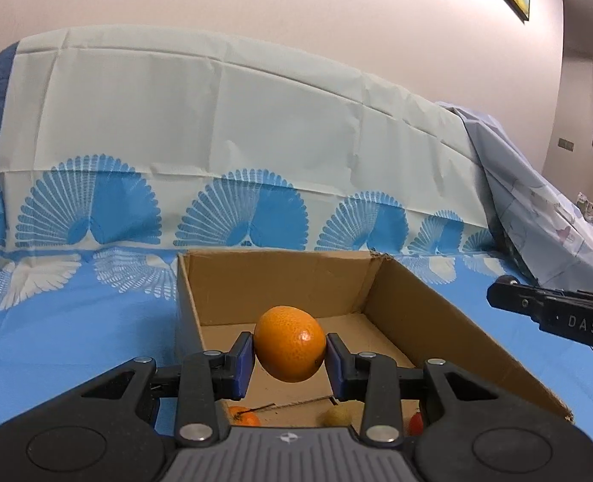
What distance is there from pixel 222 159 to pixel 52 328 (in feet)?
1.293

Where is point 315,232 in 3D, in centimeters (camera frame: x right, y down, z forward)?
(4.1, -1.8, 68.3)

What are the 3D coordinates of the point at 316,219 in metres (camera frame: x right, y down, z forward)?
(0.043, -0.045, 0.677)

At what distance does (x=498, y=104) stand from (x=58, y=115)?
151.5 centimetres

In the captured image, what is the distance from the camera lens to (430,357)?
35.4 centimetres

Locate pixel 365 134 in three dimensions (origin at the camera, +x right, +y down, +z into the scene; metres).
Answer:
(0.156, -0.244, 0.686)

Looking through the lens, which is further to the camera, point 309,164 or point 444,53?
point 444,53

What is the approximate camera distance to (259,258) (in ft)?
1.176

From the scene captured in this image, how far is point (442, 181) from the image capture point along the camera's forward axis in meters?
0.840

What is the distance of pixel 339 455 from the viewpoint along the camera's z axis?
2.05 inches

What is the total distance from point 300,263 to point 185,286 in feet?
0.519

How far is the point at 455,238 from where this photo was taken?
93.2 centimetres

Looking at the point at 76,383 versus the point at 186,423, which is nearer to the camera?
the point at 186,423

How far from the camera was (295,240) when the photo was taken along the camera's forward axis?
66.5cm

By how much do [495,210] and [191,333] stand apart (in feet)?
3.690

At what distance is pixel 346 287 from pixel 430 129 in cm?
59.3

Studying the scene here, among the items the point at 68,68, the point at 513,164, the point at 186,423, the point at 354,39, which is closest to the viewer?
the point at 186,423

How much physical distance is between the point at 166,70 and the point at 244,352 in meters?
0.527

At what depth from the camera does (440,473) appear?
0.043m

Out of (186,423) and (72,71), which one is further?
(72,71)

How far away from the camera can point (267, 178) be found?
599mm

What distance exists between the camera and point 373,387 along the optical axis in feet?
0.257

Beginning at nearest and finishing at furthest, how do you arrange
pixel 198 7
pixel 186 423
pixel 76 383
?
pixel 186 423 → pixel 76 383 → pixel 198 7
